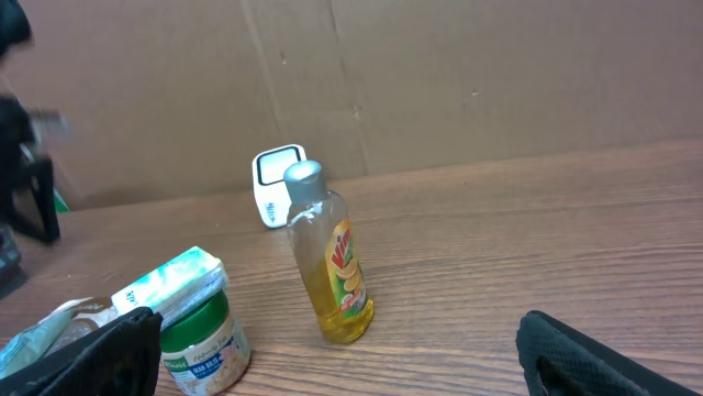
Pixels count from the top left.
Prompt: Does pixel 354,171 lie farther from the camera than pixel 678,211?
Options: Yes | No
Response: Yes

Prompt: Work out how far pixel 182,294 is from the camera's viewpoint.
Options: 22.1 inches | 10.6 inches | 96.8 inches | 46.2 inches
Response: 10.6 inches

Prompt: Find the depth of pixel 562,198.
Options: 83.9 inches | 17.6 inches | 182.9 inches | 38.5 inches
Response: 17.6 inches

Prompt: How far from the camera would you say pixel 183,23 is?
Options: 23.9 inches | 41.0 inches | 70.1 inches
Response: 23.9 inches

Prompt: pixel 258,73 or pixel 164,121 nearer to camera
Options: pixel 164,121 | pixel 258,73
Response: pixel 258,73

